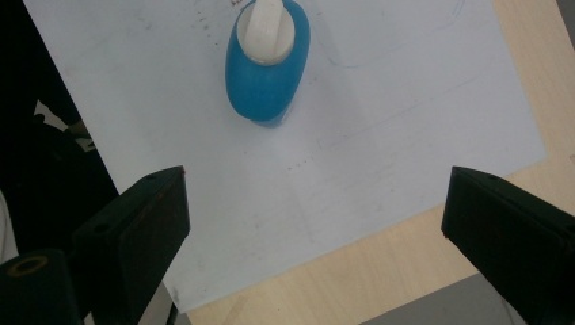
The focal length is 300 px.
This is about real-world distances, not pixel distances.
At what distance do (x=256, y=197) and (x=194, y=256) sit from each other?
110mm

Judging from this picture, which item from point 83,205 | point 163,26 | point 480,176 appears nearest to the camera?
point 480,176

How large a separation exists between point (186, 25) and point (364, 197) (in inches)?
11.73

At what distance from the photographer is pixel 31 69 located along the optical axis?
54.1 centimetres

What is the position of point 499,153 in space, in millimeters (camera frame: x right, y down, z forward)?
(261, -10, 360)

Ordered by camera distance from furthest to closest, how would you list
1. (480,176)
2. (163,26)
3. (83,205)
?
(83,205) > (163,26) > (480,176)

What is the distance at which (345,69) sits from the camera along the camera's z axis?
352 mm

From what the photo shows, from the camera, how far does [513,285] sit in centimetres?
7.1

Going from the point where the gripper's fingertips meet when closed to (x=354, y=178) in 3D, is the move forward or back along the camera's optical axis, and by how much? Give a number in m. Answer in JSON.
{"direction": "forward", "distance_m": 0.249}

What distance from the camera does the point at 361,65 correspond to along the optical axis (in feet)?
1.15

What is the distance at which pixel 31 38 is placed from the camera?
20.73 inches

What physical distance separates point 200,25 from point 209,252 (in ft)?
0.91

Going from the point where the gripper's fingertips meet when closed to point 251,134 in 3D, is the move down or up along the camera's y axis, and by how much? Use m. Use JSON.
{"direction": "up", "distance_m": 0.040}

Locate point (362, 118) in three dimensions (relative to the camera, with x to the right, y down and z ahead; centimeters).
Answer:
(9.1, -5.3, 35.6)

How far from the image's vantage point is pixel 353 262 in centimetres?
37.1

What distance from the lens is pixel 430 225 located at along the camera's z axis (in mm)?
366

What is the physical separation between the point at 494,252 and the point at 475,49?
36.1cm

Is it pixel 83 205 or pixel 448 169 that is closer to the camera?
pixel 448 169

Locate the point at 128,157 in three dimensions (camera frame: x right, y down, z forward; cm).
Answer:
(-19.6, -0.5, 36.2)

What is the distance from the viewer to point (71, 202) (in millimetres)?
534

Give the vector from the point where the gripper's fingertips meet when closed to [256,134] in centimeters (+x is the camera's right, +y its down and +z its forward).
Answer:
(-4.5, -4.0, 24.6)

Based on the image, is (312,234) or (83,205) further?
(83,205)

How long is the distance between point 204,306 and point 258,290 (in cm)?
7.3

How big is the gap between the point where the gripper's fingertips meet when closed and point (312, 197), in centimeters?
25.4

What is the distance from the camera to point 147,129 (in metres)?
0.36

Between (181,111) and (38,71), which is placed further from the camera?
(38,71)

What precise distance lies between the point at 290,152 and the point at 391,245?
17.2cm
